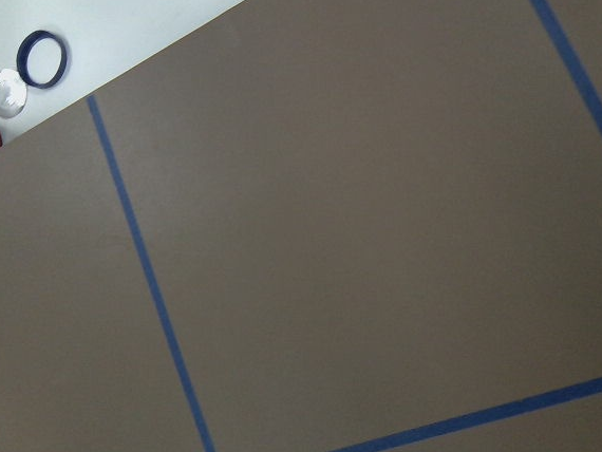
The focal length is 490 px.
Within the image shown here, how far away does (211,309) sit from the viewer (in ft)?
1.404

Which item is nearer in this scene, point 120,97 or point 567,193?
point 567,193

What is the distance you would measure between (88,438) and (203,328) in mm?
159

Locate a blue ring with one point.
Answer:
[44,58]

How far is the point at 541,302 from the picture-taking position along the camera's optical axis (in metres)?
0.347

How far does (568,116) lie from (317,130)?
0.621 feet

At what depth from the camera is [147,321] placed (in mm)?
447

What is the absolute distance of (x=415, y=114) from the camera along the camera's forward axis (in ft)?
1.259

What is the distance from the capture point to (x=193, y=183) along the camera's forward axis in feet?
1.449

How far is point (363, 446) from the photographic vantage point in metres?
0.380

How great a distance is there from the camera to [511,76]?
1.191 ft

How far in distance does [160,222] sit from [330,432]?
233 mm

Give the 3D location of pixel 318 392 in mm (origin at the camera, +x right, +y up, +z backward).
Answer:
(14, -133, -394)

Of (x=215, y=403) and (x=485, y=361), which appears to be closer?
(x=485, y=361)

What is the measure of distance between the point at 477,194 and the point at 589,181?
76mm

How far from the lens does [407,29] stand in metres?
0.390

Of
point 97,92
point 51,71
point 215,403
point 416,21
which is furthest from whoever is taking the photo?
point 51,71

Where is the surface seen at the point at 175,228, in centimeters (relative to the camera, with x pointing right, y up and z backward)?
(-11.3, -0.2, -44.4)
